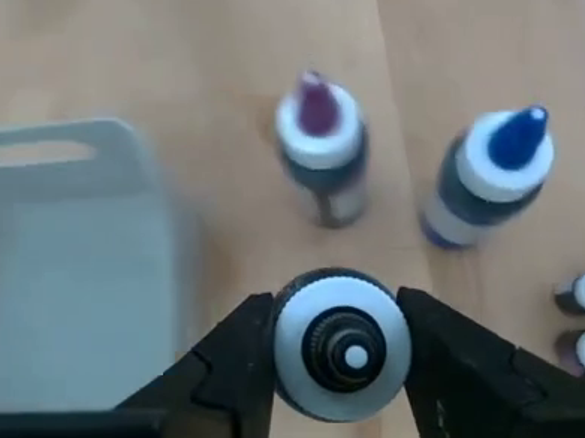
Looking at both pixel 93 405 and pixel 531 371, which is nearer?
pixel 531 371

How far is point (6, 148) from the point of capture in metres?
0.22

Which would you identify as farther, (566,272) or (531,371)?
(566,272)

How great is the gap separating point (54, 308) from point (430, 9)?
0.26 metres

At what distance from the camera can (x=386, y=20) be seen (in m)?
0.27

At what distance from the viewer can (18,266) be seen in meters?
0.26

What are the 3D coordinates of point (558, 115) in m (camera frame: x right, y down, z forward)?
(0.133, -0.051, 0.242)

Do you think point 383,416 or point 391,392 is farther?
point 383,416

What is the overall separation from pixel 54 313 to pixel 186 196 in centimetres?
9.3

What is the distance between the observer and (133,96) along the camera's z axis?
0.28 meters

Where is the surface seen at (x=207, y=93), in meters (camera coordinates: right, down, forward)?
(-0.048, -0.071, 0.273)

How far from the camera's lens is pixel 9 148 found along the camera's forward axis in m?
0.22

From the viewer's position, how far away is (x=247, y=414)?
0.07 m

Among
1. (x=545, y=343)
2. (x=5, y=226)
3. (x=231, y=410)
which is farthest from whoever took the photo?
(x=5, y=226)

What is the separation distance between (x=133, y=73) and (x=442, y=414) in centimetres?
26.2

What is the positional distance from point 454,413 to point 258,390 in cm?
3.1

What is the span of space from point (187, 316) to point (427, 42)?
190 mm

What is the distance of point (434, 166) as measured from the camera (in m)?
0.24

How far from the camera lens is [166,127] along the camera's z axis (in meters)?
0.27

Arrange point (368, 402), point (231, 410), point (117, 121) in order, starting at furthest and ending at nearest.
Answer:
point (117, 121) → point (368, 402) → point (231, 410)

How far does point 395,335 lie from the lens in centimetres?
8.8

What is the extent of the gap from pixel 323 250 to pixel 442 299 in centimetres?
6.1

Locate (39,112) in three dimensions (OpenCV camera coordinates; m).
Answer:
(-0.151, -0.063, 0.285)
